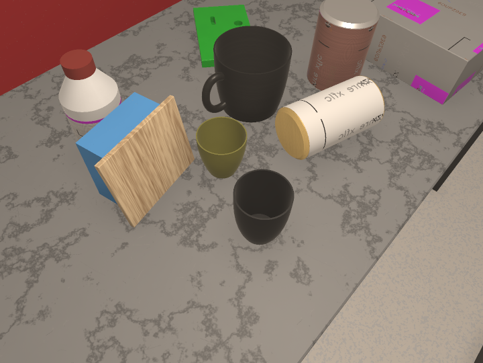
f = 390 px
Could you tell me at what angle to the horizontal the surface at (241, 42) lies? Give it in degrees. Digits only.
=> 88
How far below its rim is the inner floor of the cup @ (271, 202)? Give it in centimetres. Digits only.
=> 6.7
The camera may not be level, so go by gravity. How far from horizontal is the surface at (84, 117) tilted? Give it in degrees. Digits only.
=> 90
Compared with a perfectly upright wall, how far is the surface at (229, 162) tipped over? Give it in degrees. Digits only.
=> 6
